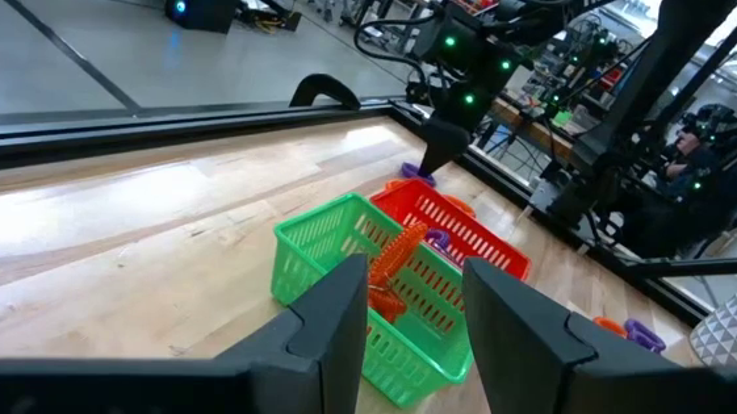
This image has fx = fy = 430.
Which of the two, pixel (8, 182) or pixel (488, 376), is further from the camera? Pixel (8, 182)
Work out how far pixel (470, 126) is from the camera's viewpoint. 555 millimeters
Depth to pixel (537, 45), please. 515 millimeters
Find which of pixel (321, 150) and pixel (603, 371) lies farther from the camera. Pixel (321, 150)
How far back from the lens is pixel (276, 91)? 2832 millimeters
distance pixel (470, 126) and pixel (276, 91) 2483 millimeters
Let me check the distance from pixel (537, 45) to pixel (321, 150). 301 millimeters
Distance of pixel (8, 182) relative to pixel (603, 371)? 355 millimeters
